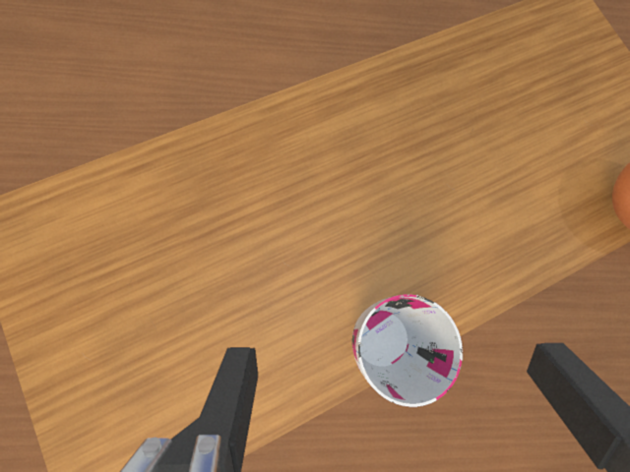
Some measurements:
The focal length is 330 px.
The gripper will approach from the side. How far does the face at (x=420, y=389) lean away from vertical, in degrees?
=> 5
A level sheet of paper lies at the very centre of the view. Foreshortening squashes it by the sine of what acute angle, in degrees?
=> 77
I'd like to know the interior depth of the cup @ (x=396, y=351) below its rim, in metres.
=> 0.064
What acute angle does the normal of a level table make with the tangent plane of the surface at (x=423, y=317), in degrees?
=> 9
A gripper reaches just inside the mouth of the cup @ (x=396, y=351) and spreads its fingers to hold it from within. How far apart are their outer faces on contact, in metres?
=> 0.062
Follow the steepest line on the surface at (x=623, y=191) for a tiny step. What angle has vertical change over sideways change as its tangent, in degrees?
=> 77
